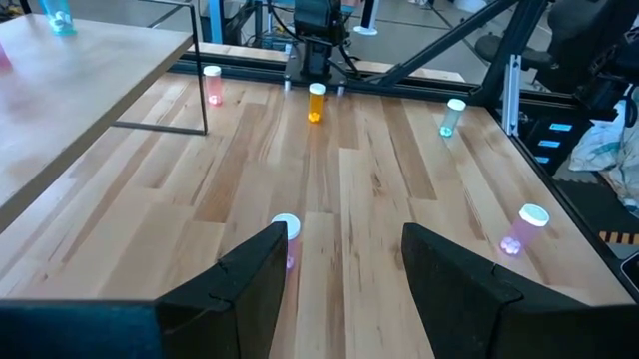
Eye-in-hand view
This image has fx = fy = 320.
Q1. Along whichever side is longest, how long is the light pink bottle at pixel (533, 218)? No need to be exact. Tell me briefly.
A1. 3 inches.

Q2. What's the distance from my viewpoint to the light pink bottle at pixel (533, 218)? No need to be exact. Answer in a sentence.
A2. That's 13 inches.

